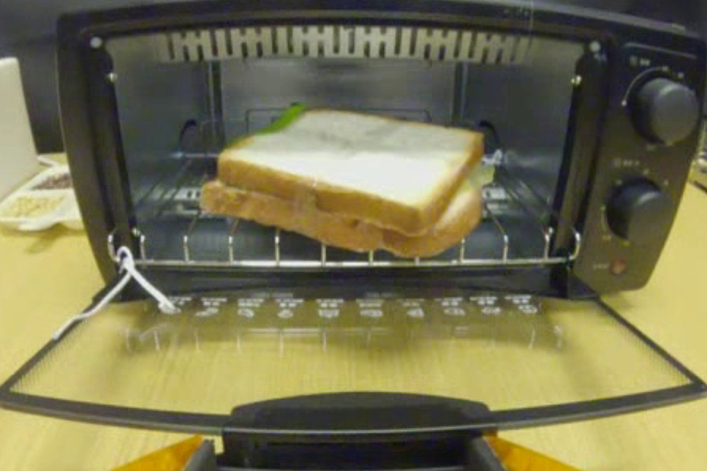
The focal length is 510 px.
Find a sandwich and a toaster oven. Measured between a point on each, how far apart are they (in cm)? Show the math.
Sandwich: pixel (362, 182), depth ≈ 24.7 cm
Toaster oven: pixel (475, 340), depth ≈ 27.2 cm
Difference in the image plane ≈ 11.5 cm
Depth difference = 27.2 − 24.7 = 2.5 cm
Straight-line distance = √(difference in the image plane² + depth difference²) = √(11.5² + 2.5²) = 11.8 cm
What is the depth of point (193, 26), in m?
0.203
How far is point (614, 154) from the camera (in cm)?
23.5
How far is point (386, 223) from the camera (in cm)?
24.3
